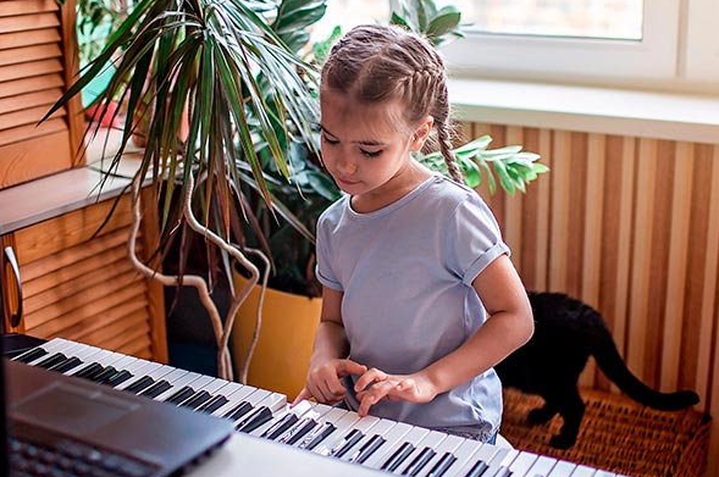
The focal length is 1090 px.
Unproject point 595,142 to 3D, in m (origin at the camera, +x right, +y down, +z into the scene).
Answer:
(0.49, -0.20, 2.28)

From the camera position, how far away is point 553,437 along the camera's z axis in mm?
2209

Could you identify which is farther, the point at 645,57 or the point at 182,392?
the point at 645,57

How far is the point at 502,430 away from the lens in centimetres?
226

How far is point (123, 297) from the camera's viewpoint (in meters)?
2.34

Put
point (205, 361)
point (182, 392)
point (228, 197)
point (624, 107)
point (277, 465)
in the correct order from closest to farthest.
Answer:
point (277, 465) → point (182, 392) → point (228, 197) → point (624, 107) → point (205, 361)

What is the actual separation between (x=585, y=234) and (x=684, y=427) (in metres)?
0.45

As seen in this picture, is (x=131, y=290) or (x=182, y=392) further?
(x=131, y=290)

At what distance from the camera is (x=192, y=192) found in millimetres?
2042

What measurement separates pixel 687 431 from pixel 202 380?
3.97 ft

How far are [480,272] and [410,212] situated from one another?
0.48 feet

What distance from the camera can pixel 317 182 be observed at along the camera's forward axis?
2265 millimetres

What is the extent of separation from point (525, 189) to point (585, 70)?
1.23ft

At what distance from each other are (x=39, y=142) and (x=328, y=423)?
46.9 inches

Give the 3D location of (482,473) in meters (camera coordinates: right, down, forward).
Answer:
(0.13, 0.24, 1.12)

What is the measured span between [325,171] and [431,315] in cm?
80

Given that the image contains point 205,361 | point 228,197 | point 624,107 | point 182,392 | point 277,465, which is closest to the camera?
point 277,465

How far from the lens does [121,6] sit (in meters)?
2.55

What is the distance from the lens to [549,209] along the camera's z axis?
2373mm

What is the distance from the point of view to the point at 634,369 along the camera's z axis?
235cm

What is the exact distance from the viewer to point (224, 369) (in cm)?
224

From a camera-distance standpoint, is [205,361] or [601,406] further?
[205,361]

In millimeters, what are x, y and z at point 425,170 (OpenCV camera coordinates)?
(100, -104, 1651)
